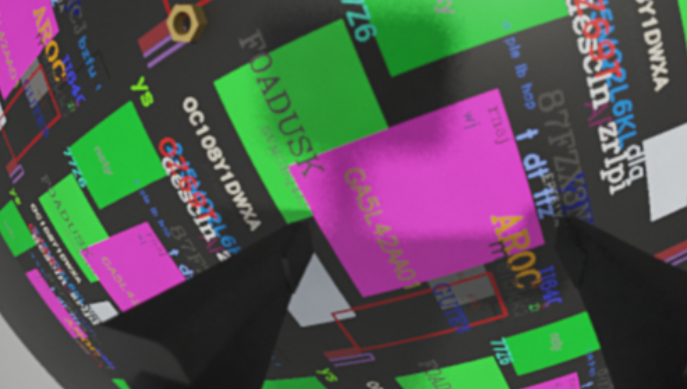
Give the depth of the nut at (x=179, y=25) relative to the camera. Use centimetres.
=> 12.7
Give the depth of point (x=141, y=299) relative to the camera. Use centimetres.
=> 21.5
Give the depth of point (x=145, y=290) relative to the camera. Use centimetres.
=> 20.9
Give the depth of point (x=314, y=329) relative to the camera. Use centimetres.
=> 18.9
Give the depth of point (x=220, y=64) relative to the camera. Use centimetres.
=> 13.4
